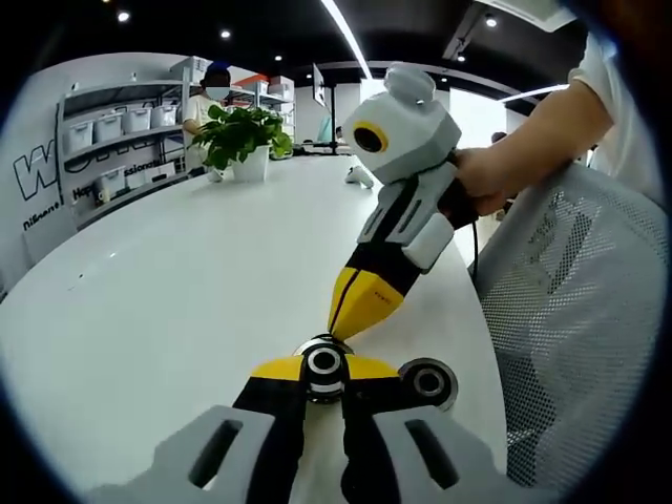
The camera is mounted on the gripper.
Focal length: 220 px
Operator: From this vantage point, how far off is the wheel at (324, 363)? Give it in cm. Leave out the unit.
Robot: 12.6
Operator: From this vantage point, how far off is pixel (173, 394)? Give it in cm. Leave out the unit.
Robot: 10.2
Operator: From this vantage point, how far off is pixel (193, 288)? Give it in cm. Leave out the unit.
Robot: 20.8
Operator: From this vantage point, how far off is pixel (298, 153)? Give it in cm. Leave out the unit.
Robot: 171.0
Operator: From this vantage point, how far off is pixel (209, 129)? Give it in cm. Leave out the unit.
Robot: 58.9
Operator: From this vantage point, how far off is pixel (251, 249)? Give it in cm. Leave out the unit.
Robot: 28.8
